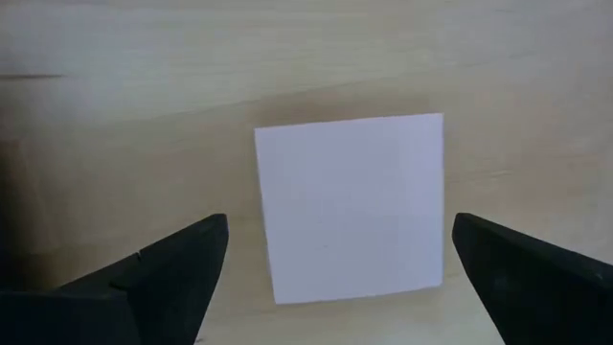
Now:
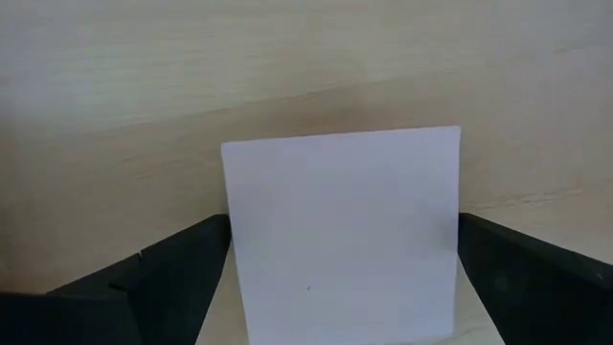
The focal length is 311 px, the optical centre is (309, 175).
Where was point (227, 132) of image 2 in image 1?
[251, 120]
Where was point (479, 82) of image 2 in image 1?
[449, 82]
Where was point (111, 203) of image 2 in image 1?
[151, 180]
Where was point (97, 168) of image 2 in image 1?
[140, 149]
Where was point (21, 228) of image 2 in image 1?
[71, 202]
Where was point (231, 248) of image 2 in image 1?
[253, 215]
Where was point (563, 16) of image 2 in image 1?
[509, 33]
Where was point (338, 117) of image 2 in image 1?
[341, 108]
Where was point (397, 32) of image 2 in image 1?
[386, 42]
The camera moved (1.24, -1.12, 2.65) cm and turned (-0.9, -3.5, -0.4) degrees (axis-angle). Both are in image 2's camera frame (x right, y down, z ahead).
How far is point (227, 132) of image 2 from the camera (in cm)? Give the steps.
In image 1: (251, 120)
Lens distortion: small
With the camera's turn undone = (251, 120) rotated by (0.9, 3.5, 0.4) degrees = (271, 115)
Parallax in x = 271 - 227 = 44 px
Pixels from centre = 271 - 309 = -38 px
Depth = (focal length · move right - pixels from centre · move ahead) / parallax = (311 · 1.24 - (-38) · 2.65) / 44 = (385.64 - (-100.7)) / 44 = 486.34 / 44 = 11.1 cm
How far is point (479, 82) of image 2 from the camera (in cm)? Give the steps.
In image 1: (449, 82)
Lens distortion: small
With the camera's turn undone = (449, 82) rotated by (0.9, 3.5, 0.4) degrees = (474, 75)
Parallax in y = 75 - 82 = -7 px, too small to triangulate
Depth by eye ≈ 10.4 cm
